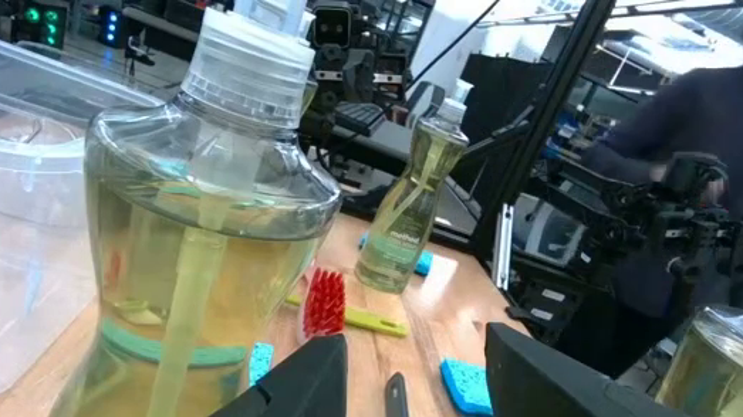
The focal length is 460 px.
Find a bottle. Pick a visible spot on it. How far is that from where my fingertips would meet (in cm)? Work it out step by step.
Where the fingertips would meet: at (411, 340), depth ≈ 11.0 cm
Bottle: at (212, 200), depth ≈ 9.4 cm
Forward = object depth - fingertip depth = 9.4 - 11.0 = -1.6 cm
Right of the fingertips ≈ -4.2 cm
Down from the fingertips ≈ -3.1 cm
Total distance = √(forward² + right² + down²) = √((-1.6)² + (-4.2)² + (-3.1)²) = 5.5 cm
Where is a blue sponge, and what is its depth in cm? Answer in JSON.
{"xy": [461, 375], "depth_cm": 41.5}
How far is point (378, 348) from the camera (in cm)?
43.4
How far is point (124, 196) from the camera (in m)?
0.094
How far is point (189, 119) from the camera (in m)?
0.103
